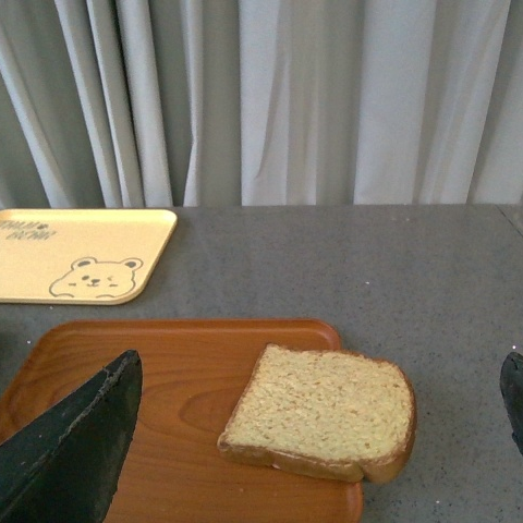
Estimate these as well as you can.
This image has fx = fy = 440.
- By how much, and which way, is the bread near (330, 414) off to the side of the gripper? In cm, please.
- 2.7 cm right
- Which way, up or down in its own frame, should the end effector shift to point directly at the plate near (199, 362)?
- down
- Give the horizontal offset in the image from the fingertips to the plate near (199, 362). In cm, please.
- 9.4 cm left
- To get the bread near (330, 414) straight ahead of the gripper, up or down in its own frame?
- down
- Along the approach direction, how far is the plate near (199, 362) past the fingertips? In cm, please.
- 24.8 cm
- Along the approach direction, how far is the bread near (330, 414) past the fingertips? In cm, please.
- 16.4 cm
